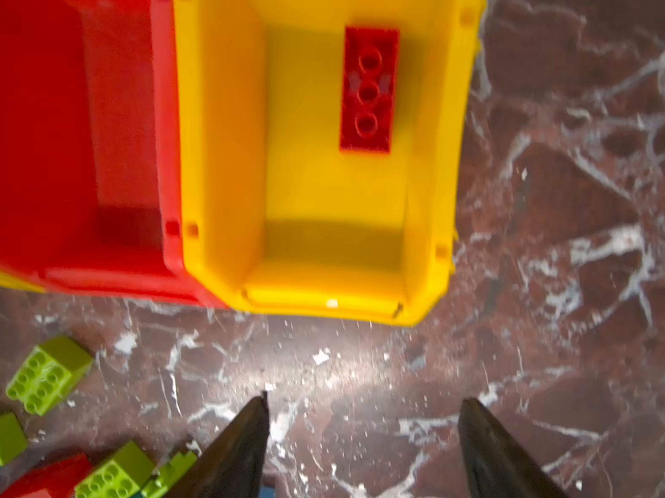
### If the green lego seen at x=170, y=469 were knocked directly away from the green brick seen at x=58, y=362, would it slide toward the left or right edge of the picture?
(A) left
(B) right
(B) right

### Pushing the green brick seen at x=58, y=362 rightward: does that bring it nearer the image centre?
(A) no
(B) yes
(B) yes

